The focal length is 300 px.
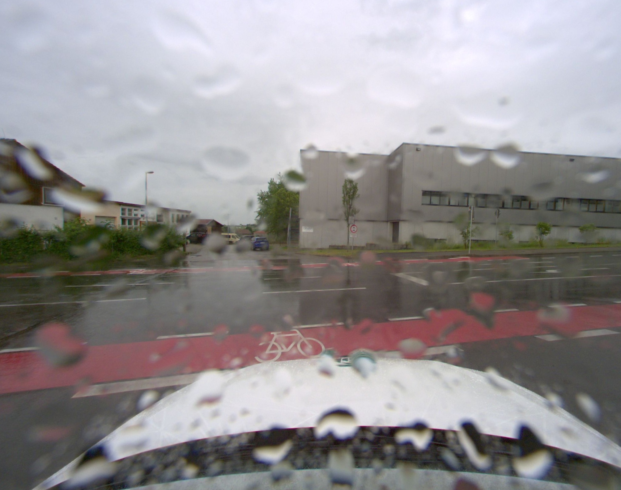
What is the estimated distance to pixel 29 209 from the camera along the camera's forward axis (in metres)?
26.5

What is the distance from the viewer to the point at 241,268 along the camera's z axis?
49.7ft

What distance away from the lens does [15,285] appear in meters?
17.5

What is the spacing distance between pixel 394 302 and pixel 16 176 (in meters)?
30.9

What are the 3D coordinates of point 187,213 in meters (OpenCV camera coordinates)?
(-20.12, -5.14, 52.82)

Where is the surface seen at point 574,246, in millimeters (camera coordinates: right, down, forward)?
(22966, 95, 23592)

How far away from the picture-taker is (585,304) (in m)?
6.34

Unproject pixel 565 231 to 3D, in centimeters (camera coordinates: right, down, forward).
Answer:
(2733, -145, 2912)

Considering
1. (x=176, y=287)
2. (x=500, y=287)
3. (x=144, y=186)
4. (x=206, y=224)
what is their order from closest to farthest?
(x=500, y=287) < (x=144, y=186) < (x=176, y=287) < (x=206, y=224)

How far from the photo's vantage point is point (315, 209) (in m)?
33.5

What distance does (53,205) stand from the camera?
92.5 feet

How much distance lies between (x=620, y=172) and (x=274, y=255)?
37304 mm

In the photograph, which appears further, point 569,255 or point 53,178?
point 53,178

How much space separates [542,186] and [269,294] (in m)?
33.3

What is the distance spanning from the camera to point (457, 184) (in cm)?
2853

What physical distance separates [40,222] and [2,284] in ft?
41.7

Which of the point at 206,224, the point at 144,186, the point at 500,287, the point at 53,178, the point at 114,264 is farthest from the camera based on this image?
the point at 206,224

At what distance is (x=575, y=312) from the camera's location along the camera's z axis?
5759 millimetres

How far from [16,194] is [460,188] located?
37.2 metres

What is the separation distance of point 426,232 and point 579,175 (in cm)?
1774

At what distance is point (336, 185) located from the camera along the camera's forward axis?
110 ft

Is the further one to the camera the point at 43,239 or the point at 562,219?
the point at 562,219

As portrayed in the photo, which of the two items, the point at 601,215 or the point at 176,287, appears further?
the point at 601,215
